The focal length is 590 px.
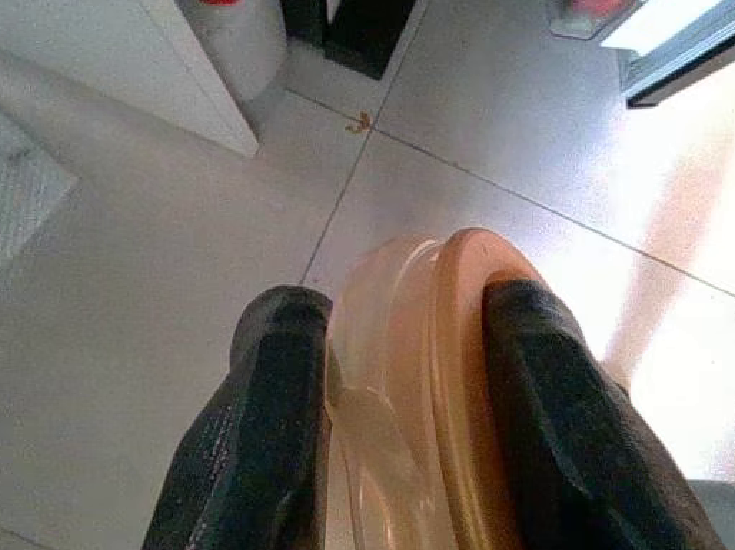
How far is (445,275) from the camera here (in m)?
0.08

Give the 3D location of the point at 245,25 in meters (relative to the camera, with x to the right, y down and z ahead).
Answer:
(-0.097, -0.197, 0.462)

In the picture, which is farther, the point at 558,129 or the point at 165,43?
the point at 558,129

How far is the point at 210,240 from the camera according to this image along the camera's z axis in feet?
2.23

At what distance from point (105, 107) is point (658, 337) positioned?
2.319 ft

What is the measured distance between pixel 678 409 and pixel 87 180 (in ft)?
2.45

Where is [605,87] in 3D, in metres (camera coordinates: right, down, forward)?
(0.287, -0.225, 0.707)

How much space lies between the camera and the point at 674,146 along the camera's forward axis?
2.331 feet

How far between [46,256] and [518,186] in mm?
555

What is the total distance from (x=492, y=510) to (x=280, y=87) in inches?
25.14

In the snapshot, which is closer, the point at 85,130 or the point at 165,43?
the point at 165,43

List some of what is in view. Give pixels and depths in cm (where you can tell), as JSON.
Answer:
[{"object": "orange-lidded container", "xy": [435, 425], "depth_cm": 6.5}, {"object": "pale tiled floor", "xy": [115, 325]}]

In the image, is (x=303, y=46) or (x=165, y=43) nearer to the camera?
(x=165, y=43)

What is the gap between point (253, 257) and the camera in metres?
0.68

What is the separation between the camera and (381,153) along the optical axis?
0.69 meters

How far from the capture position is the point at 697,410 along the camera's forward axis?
701mm

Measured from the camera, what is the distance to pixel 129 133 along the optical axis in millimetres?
675

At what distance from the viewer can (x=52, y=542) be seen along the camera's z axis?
661 millimetres
